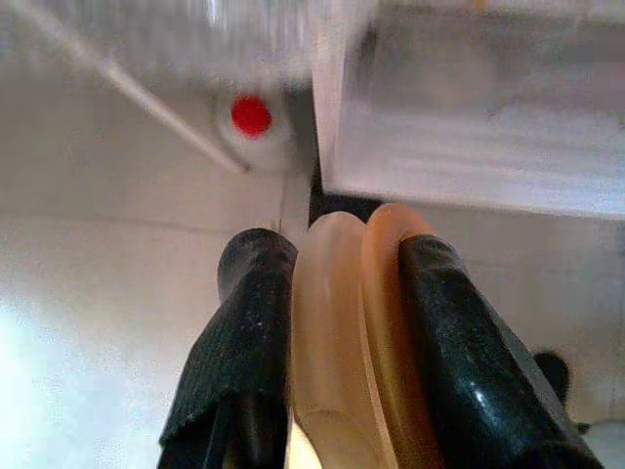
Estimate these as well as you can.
- Need to know if the red-capped bottle at (253, 114) is further from the camera than the point at (11, 431).
- no
- Who is nearer to the camera, the point at (283, 197) or the point at (267, 280)?
- Pretty sure it's the point at (267, 280).
- Find the distance between the point at (194, 213) and the camera.
- That's 28.0 inches.
- Which is closest to the camera between the point at (324, 288) and the point at (257, 158)?
- It's the point at (324, 288).
